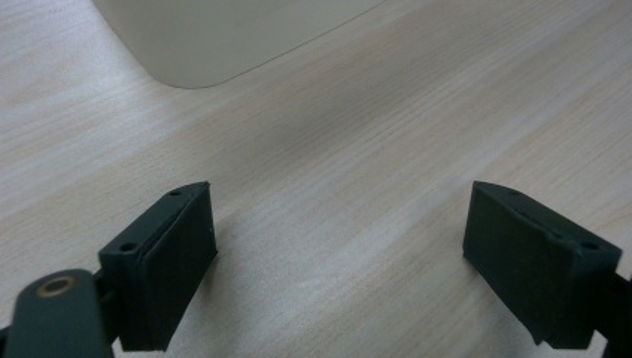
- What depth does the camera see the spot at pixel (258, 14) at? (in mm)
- 120 mm
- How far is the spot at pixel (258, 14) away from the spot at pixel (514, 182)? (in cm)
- 11.4 cm
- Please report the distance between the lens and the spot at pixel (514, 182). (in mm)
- 118 mm
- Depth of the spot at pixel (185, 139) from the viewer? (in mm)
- 123 mm
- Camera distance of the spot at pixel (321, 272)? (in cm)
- 10.0 cm
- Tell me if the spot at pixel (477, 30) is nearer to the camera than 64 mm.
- no
